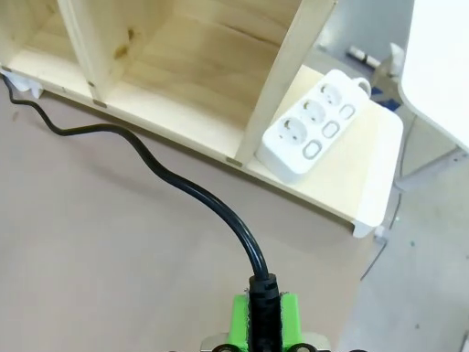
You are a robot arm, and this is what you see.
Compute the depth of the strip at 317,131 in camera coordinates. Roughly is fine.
about 40 centimetres

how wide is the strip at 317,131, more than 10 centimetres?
no

